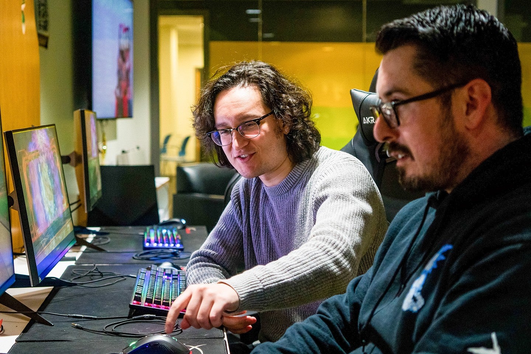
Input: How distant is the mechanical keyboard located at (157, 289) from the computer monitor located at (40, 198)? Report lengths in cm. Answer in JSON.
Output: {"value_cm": 31.8}
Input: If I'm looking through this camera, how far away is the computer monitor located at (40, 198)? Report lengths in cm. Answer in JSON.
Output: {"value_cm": 174.1}
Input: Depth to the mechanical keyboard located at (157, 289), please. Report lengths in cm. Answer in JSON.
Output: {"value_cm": 173.8}
